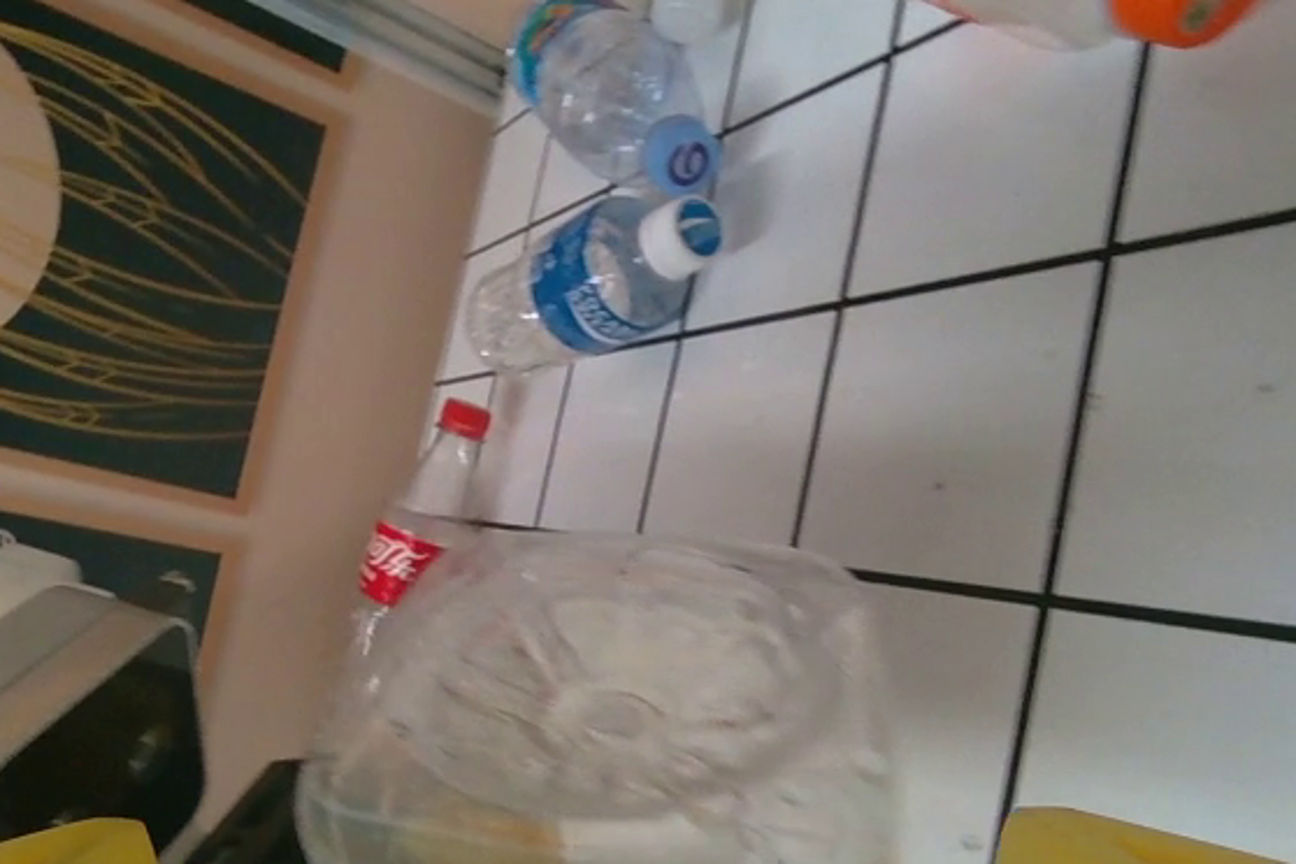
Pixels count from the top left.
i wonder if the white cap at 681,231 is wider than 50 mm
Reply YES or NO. NO.
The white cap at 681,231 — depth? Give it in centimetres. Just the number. 37.5
